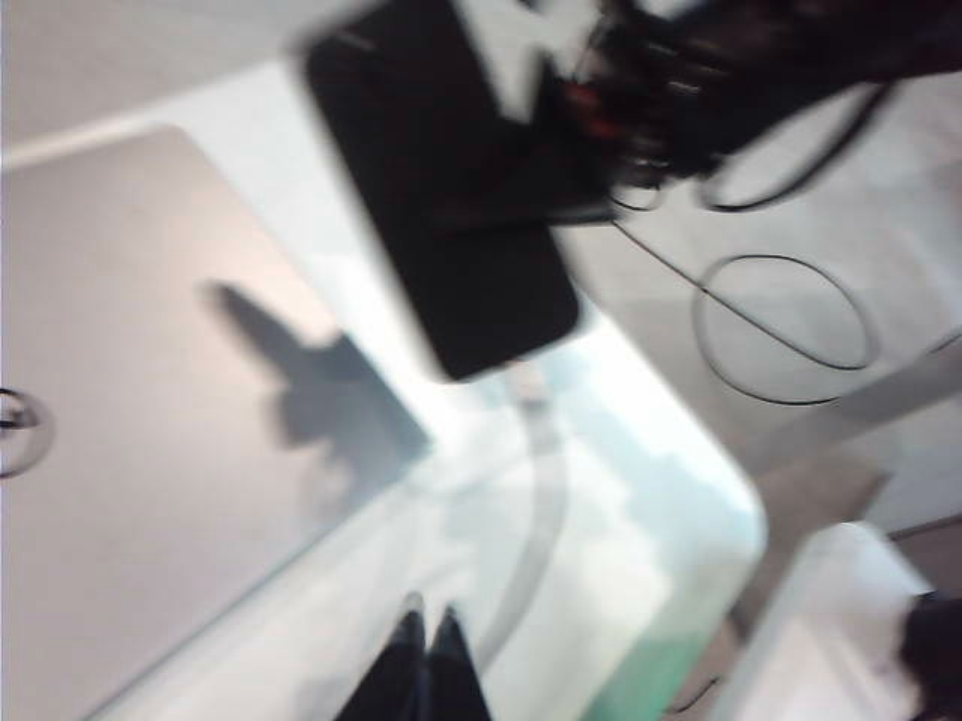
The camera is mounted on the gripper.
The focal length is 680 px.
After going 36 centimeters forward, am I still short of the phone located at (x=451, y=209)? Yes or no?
No
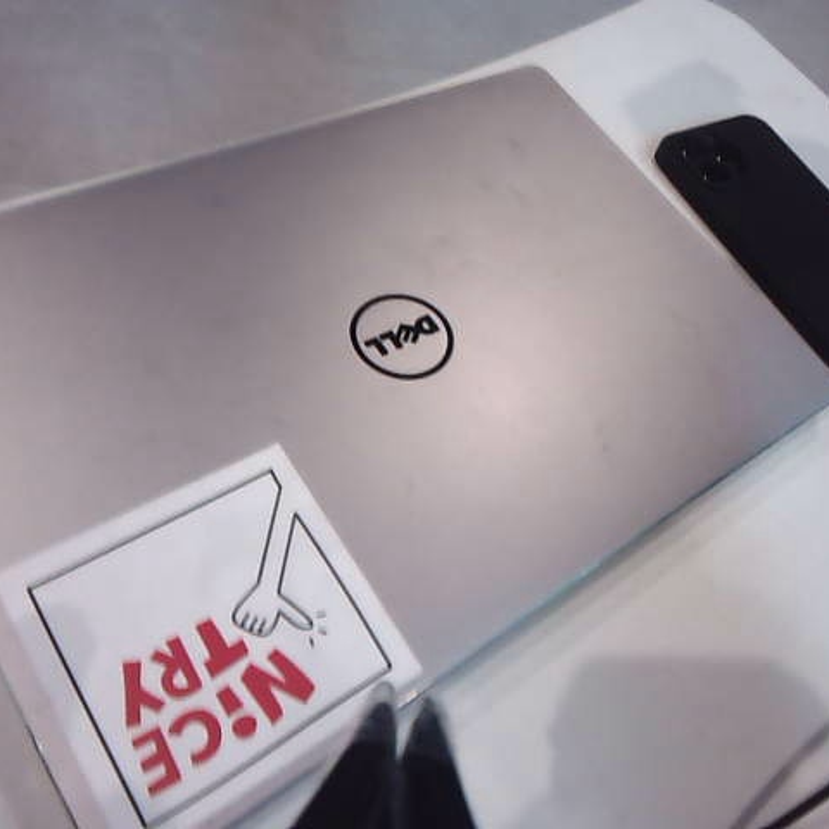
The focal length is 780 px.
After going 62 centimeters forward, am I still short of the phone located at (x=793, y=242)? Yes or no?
No
